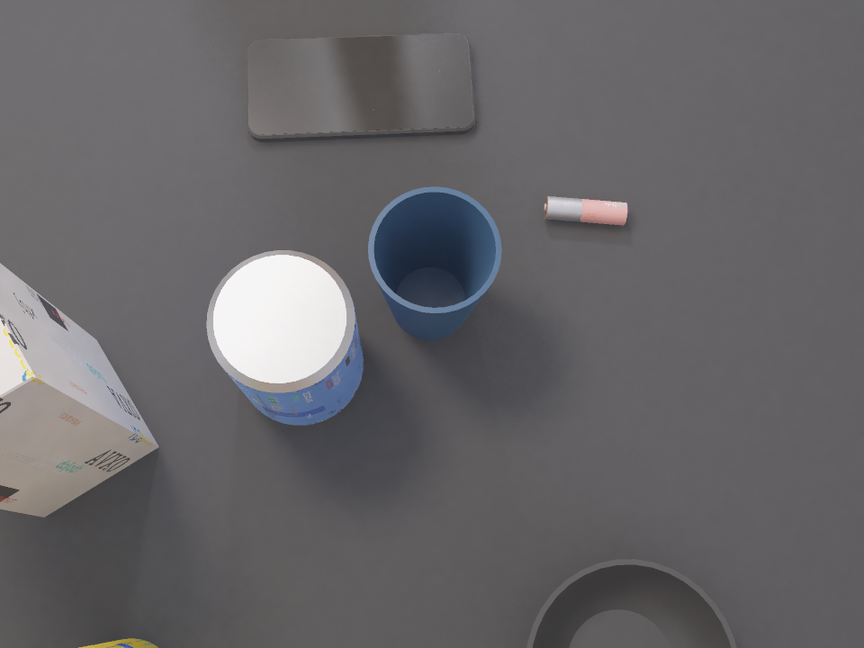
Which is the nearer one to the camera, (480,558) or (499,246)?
(499,246)

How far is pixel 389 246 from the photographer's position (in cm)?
54.8

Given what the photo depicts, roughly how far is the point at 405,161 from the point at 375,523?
228 millimetres

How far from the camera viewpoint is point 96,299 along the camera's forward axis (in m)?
0.60

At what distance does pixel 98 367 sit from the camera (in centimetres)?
54.2

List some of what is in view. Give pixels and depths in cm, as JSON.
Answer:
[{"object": "can", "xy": [287, 336], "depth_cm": 48.7}, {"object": "battery", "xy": [585, 211], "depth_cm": 61.1}]

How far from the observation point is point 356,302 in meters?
0.61

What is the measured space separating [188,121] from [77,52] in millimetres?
89

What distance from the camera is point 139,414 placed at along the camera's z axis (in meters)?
0.58

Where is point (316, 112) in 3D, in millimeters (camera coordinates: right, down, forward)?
(-74, -135, 629)

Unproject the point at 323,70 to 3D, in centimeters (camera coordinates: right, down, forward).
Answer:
(-7.0, -16.4, 63.7)

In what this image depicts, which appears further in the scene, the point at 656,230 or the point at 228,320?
the point at 656,230

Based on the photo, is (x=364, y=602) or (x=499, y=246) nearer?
(x=499, y=246)

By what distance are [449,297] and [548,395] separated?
0.278 ft

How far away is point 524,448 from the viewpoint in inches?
23.07

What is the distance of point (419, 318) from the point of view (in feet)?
1.72

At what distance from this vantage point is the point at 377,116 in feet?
2.07

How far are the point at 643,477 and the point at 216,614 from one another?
25.9cm
